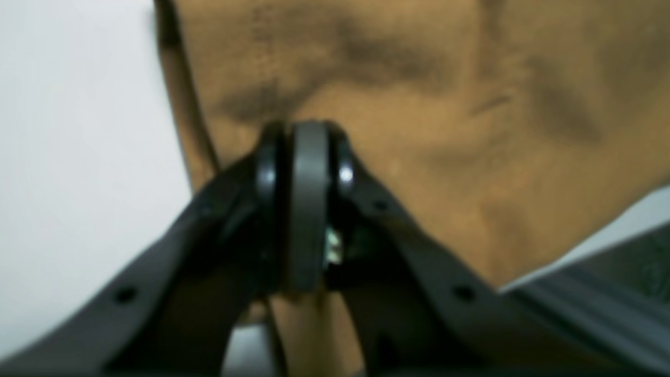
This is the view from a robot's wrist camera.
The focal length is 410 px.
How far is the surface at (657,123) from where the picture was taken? 192 mm from the camera.
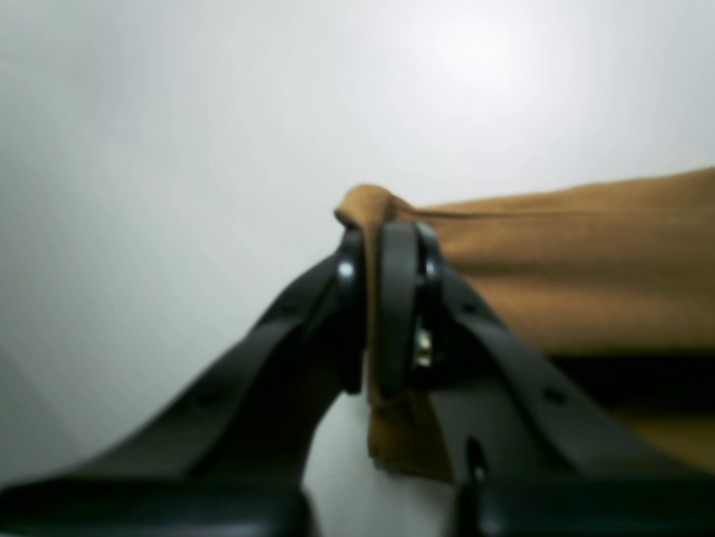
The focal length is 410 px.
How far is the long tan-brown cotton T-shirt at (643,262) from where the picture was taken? 130 mm from the camera.
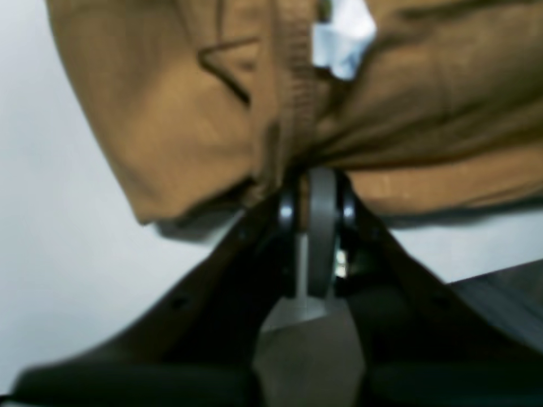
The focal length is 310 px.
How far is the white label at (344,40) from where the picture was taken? 93 mm from the camera.
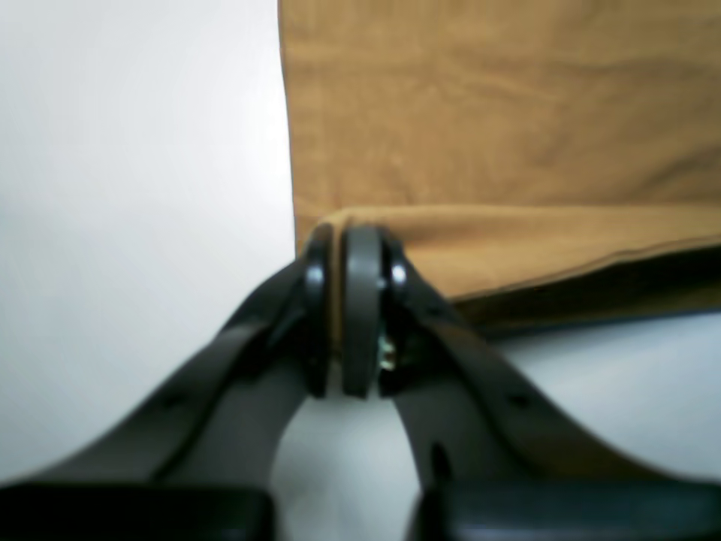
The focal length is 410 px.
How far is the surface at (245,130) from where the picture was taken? 238 mm from the camera.
